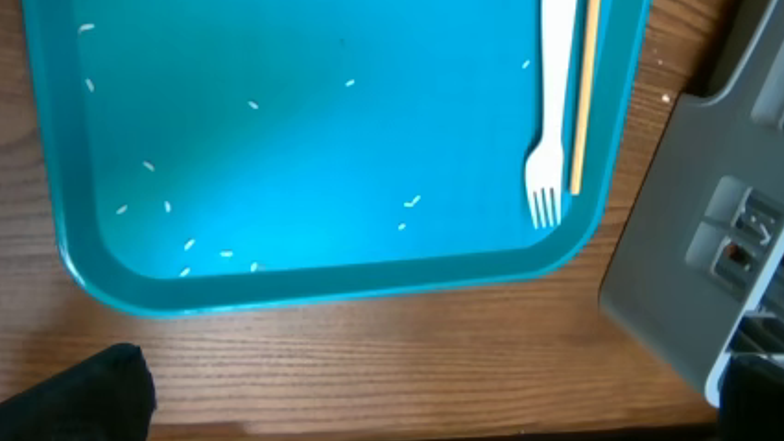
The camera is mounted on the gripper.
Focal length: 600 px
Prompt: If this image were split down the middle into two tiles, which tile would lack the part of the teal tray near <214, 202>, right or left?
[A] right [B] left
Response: A

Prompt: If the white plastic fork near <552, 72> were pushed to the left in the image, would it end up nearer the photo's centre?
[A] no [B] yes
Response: B

